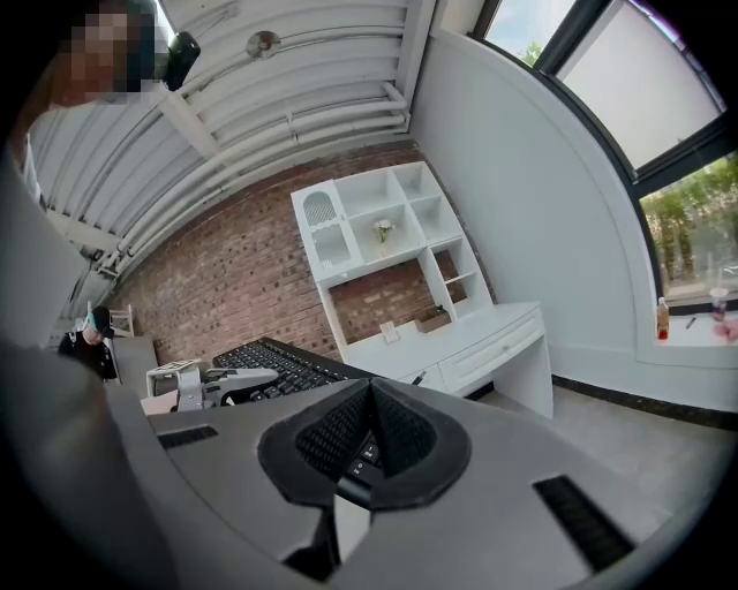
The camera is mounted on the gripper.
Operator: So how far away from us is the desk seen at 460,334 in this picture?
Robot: 77.7 centimetres
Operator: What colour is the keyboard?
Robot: The keyboard is black.
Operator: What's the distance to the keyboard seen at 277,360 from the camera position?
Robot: 28.3 centimetres
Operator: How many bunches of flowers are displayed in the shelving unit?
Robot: There is one bunch of flowers in the shelving unit.
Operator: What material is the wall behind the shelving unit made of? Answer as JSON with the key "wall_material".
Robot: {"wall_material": "brick"}
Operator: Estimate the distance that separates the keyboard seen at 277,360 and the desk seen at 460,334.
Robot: 78.3 centimetres
